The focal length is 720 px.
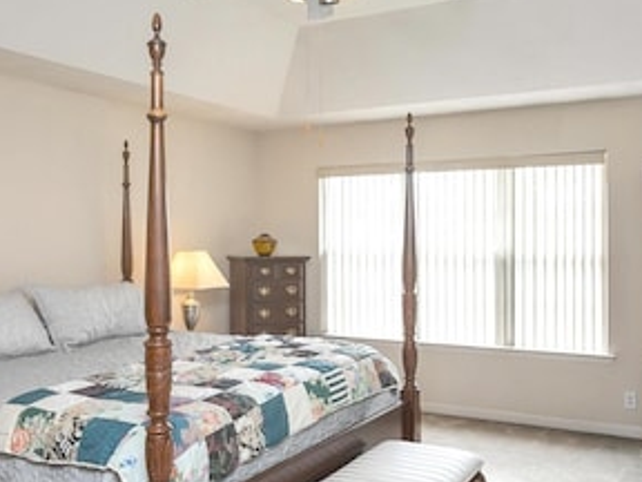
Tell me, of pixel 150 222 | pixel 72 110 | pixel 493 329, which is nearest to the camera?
pixel 150 222

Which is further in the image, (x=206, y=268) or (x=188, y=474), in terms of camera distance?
(x=206, y=268)

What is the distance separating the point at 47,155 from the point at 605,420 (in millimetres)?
4235

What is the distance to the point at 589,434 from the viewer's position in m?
5.14

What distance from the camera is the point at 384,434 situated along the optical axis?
12.3ft

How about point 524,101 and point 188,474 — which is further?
point 524,101

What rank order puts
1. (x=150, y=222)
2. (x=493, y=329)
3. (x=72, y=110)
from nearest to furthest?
(x=150, y=222) → (x=72, y=110) → (x=493, y=329)

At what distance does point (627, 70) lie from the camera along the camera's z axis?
14.2ft

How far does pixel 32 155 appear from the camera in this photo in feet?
14.6

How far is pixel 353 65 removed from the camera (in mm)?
5147

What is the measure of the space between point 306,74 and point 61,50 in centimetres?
203

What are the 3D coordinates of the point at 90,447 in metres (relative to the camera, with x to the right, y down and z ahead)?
(-0.77, 0.69, 2.41)

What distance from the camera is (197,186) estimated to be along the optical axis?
584cm

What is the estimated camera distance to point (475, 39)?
4571 mm

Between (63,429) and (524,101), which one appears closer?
(63,429)

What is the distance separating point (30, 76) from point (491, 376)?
3887 mm

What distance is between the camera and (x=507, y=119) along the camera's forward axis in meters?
5.39

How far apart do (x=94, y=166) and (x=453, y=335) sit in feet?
9.99

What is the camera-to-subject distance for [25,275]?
442cm

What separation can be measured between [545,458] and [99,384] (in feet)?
9.84

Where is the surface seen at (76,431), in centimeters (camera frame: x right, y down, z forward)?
(-84, 65, 247)

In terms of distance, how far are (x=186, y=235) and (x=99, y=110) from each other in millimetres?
1281

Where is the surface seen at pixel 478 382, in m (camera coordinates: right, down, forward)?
(1.23, 1.10, 5.60)
